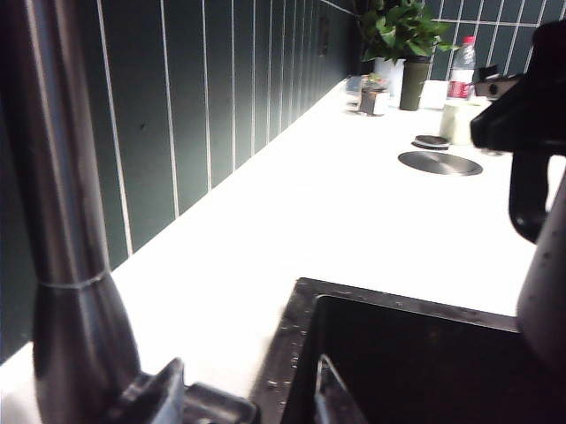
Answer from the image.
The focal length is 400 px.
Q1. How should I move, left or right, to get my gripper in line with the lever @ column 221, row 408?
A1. left

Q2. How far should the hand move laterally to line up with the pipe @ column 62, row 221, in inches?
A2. left 2.6

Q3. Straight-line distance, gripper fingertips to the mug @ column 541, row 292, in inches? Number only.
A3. 3.6

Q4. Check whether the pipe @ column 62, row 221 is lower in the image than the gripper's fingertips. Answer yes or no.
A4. No.

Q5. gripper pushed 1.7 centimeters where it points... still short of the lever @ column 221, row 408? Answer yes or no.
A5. Yes.

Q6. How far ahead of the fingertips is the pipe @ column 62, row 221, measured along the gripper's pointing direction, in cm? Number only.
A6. 5.1

